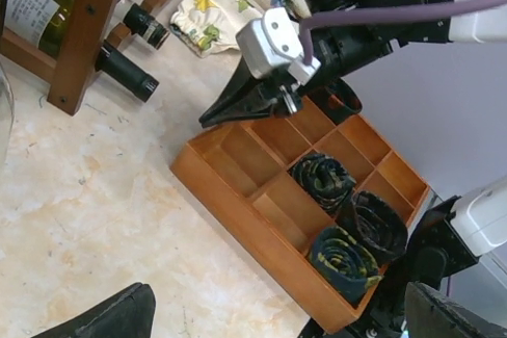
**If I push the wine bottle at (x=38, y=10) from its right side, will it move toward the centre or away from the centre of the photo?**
Away from the centre

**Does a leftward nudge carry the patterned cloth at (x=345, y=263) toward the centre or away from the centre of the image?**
Toward the centre

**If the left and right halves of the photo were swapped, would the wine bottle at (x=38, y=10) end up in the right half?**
Yes

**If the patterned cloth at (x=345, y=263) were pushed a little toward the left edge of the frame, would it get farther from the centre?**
No

